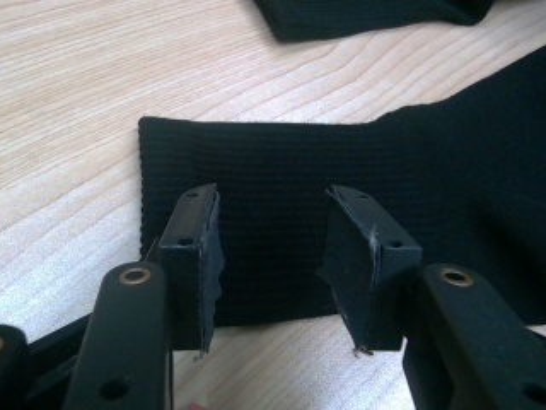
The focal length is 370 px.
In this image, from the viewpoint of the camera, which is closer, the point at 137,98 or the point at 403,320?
the point at 403,320

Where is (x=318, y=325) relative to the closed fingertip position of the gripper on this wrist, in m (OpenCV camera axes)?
(0.015, 0.030, 0.003)

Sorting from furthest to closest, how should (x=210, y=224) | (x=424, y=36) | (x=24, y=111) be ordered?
(x=424, y=36)
(x=24, y=111)
(x=210, y=224)

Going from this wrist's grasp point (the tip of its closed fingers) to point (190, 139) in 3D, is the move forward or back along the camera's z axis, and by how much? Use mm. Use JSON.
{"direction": "forward", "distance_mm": 21}

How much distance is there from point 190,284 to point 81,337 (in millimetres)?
22

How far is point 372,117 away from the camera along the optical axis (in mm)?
164

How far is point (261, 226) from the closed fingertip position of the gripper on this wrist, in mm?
12

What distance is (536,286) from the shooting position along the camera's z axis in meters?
0.132

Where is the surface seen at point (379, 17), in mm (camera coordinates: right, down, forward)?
(54, -95, 194)

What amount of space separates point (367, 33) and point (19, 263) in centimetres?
18.3

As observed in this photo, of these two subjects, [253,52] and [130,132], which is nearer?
[130,132]

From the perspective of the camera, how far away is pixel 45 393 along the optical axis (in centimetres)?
5.6

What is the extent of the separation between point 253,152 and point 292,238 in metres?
0.036

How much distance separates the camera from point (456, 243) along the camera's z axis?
0.138 meters

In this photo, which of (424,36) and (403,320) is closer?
(403,320)

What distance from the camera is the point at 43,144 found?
0.126m

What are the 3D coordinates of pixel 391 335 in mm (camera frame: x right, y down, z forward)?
(24, 27, 78)

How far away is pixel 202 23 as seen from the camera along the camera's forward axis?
0.170 metres

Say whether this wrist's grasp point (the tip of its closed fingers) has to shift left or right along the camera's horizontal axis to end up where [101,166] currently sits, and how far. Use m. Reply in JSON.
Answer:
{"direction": "left", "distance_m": 0.060}

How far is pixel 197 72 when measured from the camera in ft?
0.511

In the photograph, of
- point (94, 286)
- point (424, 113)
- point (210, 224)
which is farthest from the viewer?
point (424, 113)

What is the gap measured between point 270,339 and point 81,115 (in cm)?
10.6

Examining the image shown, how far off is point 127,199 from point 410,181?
0.346 ft

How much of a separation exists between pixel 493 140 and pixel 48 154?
17.9 cm

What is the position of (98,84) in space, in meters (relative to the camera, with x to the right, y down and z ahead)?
(-0.070, -0.048, 0.143)

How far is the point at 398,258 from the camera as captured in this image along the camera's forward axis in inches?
2.92

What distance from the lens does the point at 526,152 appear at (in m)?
0.166
